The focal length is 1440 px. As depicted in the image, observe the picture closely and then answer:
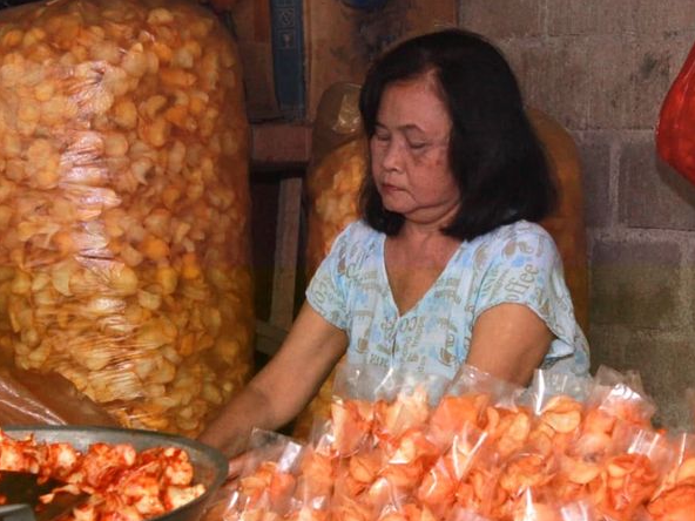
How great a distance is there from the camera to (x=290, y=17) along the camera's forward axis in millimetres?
3730

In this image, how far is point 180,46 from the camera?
3.17m

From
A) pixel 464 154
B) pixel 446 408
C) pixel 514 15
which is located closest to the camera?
pixel 446 408

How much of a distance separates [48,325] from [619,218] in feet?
4.62

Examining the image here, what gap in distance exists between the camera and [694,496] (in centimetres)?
144

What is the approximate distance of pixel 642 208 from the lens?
349 centimetres

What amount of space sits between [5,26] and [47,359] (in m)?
0.73

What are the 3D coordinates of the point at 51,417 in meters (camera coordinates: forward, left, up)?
(2.19, 0.45, -0.24)

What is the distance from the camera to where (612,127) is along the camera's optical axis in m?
3.53

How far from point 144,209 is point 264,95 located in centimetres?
79

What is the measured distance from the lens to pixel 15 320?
3.12m

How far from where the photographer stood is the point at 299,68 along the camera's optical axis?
3.75 metres

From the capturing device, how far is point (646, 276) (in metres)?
3.51

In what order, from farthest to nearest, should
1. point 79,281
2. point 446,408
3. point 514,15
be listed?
point 514,15
point 79,281
point 446,408

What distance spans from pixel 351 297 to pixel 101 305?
2.06ft

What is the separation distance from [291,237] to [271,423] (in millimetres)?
1413

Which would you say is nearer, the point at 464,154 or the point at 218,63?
the point at 464,154

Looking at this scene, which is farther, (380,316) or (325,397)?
(325,397)

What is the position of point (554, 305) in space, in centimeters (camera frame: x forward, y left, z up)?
(257, -37, -8)

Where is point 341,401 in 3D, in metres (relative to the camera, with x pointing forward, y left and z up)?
(1.73, 0.01, -0.17)

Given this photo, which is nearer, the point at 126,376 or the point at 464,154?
the point at 464,154

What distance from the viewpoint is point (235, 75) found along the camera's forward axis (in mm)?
3319

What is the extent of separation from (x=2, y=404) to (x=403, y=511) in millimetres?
871
